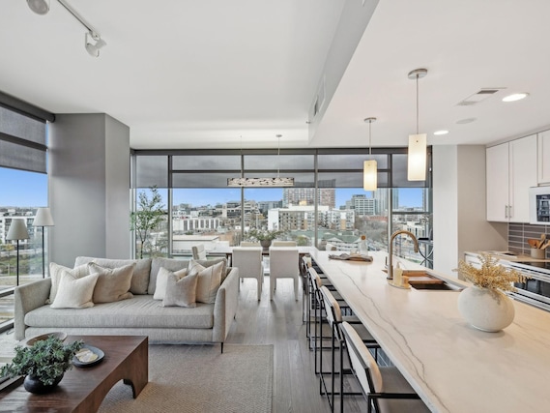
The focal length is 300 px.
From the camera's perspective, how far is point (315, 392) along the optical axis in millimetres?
2392

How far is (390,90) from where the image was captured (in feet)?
8.25

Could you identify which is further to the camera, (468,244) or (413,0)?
(468,244)

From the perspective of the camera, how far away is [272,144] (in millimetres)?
6394

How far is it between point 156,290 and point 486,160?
201 inches

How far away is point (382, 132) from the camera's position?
4020mm

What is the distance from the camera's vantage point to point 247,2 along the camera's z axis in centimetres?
204

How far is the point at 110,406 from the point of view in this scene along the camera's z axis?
2213 millimetres

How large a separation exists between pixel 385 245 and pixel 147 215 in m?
4.95

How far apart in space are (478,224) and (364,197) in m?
2.19

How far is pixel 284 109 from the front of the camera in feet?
13.8

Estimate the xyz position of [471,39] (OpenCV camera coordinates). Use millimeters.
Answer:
(1111, -948, 1732)

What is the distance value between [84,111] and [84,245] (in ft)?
6.19

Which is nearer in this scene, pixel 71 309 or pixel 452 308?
pixel 452 308

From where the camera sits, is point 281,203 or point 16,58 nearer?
point 16,58

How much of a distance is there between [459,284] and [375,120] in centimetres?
191

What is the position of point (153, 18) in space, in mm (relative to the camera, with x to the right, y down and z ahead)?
(-890, -1369, 2211)

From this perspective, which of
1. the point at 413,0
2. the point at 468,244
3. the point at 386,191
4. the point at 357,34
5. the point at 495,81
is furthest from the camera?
the point at 386,191

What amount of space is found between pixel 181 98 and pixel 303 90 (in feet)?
5.02

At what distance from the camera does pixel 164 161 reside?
22.2ft

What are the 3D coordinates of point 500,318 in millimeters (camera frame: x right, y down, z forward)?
(1051, 524, 1429)

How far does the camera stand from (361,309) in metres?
1.80

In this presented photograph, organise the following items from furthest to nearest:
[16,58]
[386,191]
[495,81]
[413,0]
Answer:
[386,191] → [16,58] → [495,81] → [413,0]
